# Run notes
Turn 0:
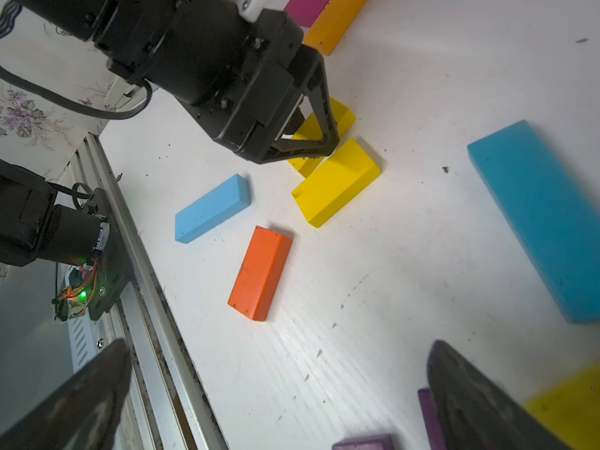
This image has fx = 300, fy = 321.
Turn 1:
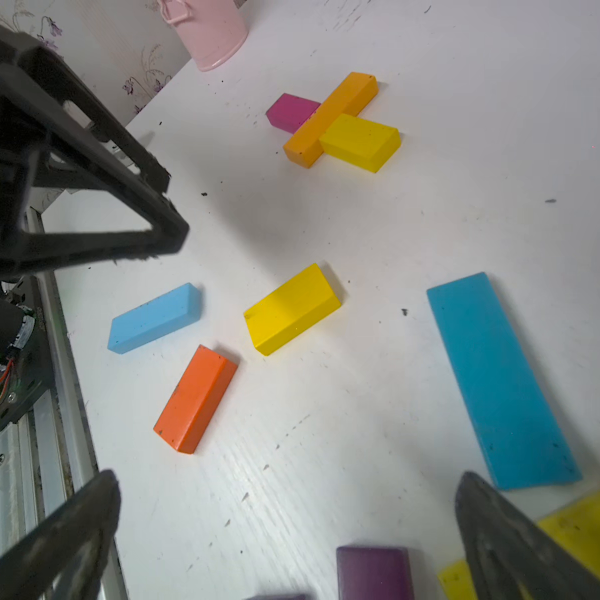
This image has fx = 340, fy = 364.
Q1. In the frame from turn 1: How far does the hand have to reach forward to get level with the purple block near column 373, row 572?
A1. 1.4 cm

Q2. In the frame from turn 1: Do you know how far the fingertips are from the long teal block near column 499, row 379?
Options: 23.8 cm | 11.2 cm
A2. 11.2 cm

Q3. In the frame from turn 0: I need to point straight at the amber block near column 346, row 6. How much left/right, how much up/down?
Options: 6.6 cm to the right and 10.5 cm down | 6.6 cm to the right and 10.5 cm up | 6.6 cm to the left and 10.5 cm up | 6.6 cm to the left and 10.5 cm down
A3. 6.6 cm to the right and 10.5 cm up

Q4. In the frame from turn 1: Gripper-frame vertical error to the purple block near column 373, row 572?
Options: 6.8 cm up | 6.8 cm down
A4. 6.8 cm down

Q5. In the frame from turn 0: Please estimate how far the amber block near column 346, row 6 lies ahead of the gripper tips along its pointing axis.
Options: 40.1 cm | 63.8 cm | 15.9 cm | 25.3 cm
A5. 25.3 cm

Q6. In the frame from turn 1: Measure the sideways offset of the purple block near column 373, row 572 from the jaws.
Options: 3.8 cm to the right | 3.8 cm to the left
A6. 3.8 cm to the right

